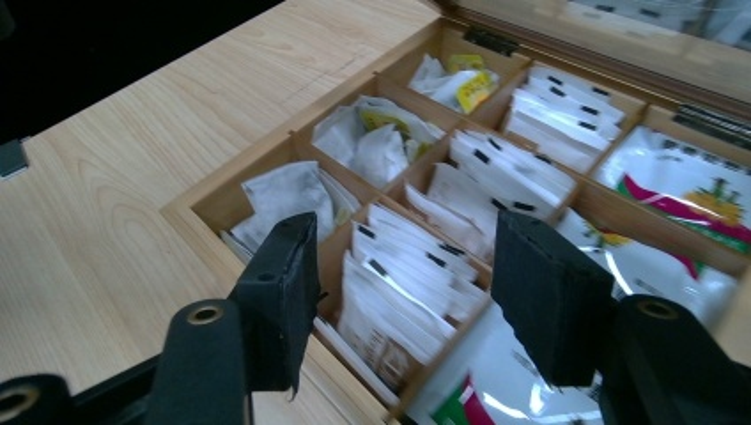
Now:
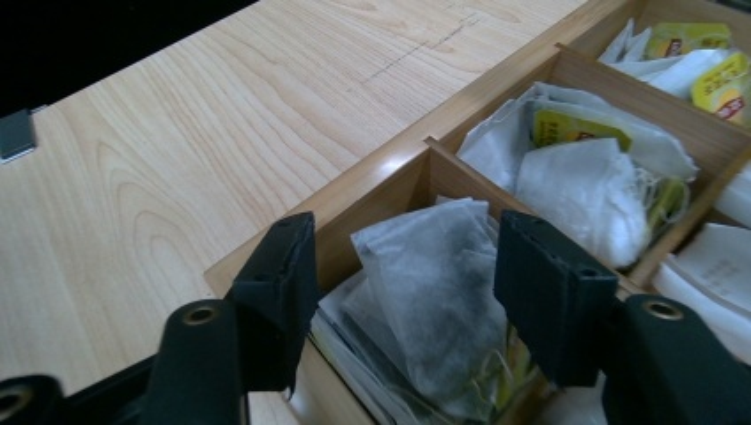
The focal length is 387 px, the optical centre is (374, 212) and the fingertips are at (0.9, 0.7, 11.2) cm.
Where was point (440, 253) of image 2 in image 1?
[291, 189]
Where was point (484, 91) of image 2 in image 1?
[327, 102]
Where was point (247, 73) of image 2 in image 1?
[193, 102]
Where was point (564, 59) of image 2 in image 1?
[380, 81]
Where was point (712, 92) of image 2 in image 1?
[470, 95]
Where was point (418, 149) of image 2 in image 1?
[284, 137]
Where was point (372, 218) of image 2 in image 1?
[255, 174]
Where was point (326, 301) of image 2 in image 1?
[236, 230]
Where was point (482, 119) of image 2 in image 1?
[323, 118]
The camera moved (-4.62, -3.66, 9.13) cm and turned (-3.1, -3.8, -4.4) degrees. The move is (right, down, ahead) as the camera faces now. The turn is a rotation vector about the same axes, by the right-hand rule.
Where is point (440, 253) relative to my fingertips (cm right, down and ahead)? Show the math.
Match in image 1: (291, 189)
Lens distortion: small
Corrected for the turn = (291, 189) rotated by (3.1, 3.8, 4.4) degrees = (320, 163)
Parallax in x = 320 − 440 = -120 px
Pixels from centre = 320 − 374 = -54 px
Depth = (focal length × move right − pixels from centre × move ahead) ÷ parallax = (387 × (-4.62) − (-54) × 9.13) ÷ (-120) = (-1787.94 − (-493.02)) ÷ (-120) = -1294.92 ÷ (-120) = 10.8 cm
Right of the camera = (x − centre x) × depth ÷ focal length = (440 − 374) × 10.8 ÷ 387 = 1.8 cm
Down from the camera = (y − centre y) × depth ÷ focal length = (253 − 212) × 10.8 ÷ 387 = 1.1 cm
Offset = (right, down, depth) − fingertips = (1.8, 1.1, 10.8) − (0.9, 0.7, 11.2) = (0.9, 0.4, -0.4) cm
Would closing now pinch that exact spot? yes
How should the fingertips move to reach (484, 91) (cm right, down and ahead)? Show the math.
Match in image 1: (327, 102)
Lens distortion: small
Corrected for the turn = (327, 102) rotated by (3.1, 3.8, 4.4) degrees = (362, 77)
Parallax in x = 362 − 484 = -122 px
Pixels from centre = 362 − 374 = -12 px
Depth = (focal length × move right − pixels from centre × move ahead) ÷ parallax = (387 × (-4.62) − (-12) × 9.13) ÷ (-122) = (-1787.94 − (-109.56)) ÷ (-122) = -1678.38 ÷ (-122) = 13.8 cm
Right of the camera = (x − centre x) × depth ÷ focal length = (484 − 374) × 13.8 ÷ 387 = 3.9 cm
Down from the camera = (y − centre y) × depth ÷ focal length = (91 − 212) × 13.8 ÷ 387 = -4.3 cm
Offset = (right, down, depth) − fingertips = (3.9, -4.3, 13.8) − (0.9, 0.7, 11.2) = (3.0, -5.0, 2.6) cm
Would closing now pinch that exact spot? no
